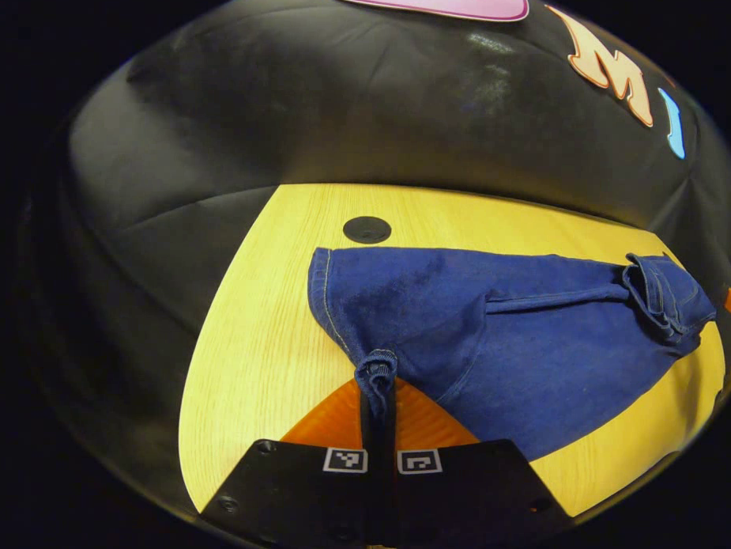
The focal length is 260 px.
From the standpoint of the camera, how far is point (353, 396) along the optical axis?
0.379ft

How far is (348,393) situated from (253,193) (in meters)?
0.35

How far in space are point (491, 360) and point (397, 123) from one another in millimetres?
315

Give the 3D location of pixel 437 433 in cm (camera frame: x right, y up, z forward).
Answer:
(2.8, -7.3, 8.0)

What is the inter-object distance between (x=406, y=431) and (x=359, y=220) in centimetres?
26.0

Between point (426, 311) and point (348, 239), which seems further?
point (348, 239)

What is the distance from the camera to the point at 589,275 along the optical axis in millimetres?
215

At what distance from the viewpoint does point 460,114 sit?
24.8 cm

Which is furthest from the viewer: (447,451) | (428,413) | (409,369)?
(409,369)

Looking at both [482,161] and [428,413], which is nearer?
[428,413]

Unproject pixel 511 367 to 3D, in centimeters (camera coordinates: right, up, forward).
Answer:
(10.3, -7.5, 14.7)

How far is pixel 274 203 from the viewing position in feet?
1.06

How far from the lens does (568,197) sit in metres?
0.34

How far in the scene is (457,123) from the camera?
0.854ft

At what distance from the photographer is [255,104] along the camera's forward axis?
22.8 cm

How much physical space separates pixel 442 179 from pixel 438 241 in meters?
0.15

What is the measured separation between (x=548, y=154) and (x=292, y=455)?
476 mm

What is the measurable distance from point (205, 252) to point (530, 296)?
0.50 metres

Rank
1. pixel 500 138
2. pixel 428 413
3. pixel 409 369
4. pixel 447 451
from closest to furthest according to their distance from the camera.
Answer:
1. pixel 447 451
2. pixel 428 413
3. pixel 409 369
4. pixel 500 138

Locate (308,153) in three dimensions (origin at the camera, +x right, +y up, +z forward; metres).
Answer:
(-0.082, 0.190, 0.310)

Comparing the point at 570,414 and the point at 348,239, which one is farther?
the point at 348,239

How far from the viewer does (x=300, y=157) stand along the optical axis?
1.028ft

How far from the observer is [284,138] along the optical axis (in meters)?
0.28
